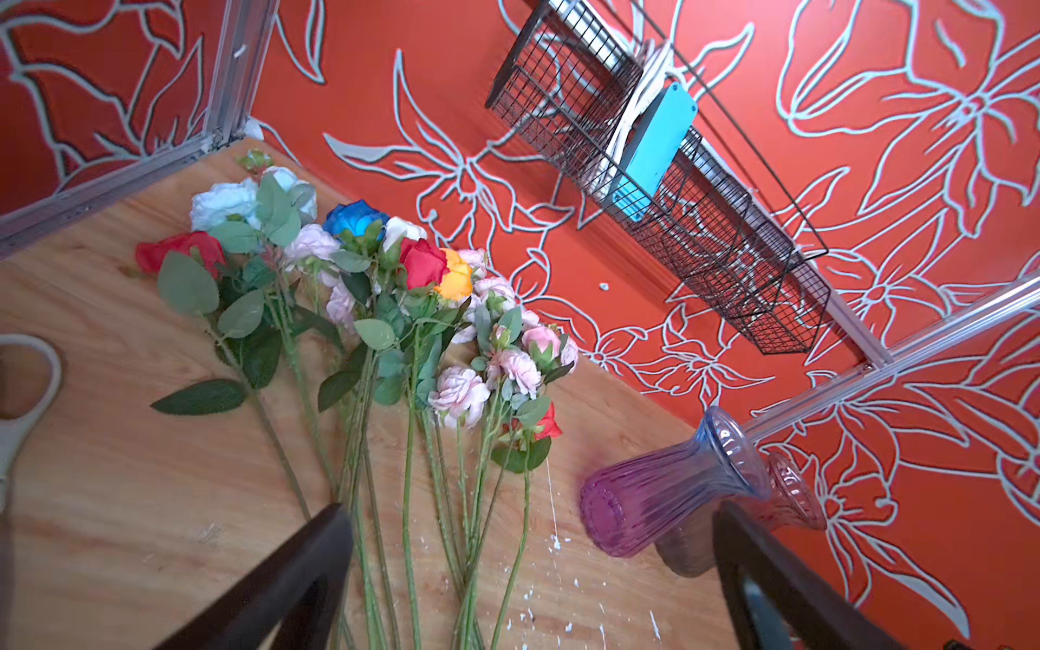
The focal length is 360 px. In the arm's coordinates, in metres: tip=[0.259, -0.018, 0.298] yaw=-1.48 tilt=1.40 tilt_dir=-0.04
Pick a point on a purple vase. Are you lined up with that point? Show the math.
Purple vase: pixel (641, 495)
Where the gripper would land, going straight down: below the image
Offset right in the image: about 0.311 m
Offset up in the image: about 0.166 m
Image right, in the arm's axes = (cos(yaw), sin(yaw)) = (cos(-1.48), sin(-1.48)) = (0.091, -0.996)
Image up, in the arm's axes = (-sin(yaw), cos(yaw)) = (0.996, 0.091)
Move = offset right * image right + offset up * image up = 0.311 * (0.091, -0.996) + 0.166 * (0.996, 0.091) = (0.194, -0.295) m
Goal = tip + move = (0.259, -0.018) + (0.194, -0.295) = (0.453, -0.313) m
Length of the move = sqrt(0.194^2 + (-0.295)^2) = 0.353 m
Lined up (within 0.02 m)? 0.353 >= 0.02, so no
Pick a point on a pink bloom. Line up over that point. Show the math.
Pink bloom: pixel (460, 396)
Where the gripper would land, going straight down: below the image
Offset right in the image: about 0.083 m
Offset up in the image: about 0.223 m
Image right, in the arm's axes = (cos(yaw), sin(yaw)) = (cos(-1.48), sin(-1.48)) = (0.091, -0.996)
Image up, in the arm's axes = (-sin(yaw), cos(yaw)) = (0.996, 0.091)
Move = offset right * image right + offset up * image up = 0.083 * (0.091, -0.996) + 0.223 * (0.996, 0.091) = (0.230, -0.062) m
Goal = tip + move = (0.259, -0.018) + (0.230, -0.062) = (0.489, -0.080) m
Length of the move = sqrt(0.230^2 + (-0.062)^2) = 0.238 m
Lined up to begin with (within 0.02 m)? 0.238 >= 0.02, so no
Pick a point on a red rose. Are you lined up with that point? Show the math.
Red rose: pixel (424, 260)
Where the gripper would land, going straight down: below the image
Offset right in the image: about -0.022 m
Offset up in the image: about 0.293 m
Image right, in the arm's axes = (cos(yaw), sin(yaw)) = (cos(-1.48), sin(-1.48)) = (0.091, -0.996)
Image up, in the arm's axes = (-sin(yaw), cos(yaw)) = (0.996, 0.091)
Move = offset right * image right + offset up * image up = -0.022 * (0.091, -0.996) + 0.293 * (0.996, 0.091) = (0.290, 0.049) m
Goal = tip + move = (0.259, -0.018) + (0.290, 0.049) = (0.549, 0.031) m
Length of the move = sqrt(0.290^2 + 0.049^2) = 0.294 m
Lined up (within 0.02 m)? 0.294 >= 0.02, so no
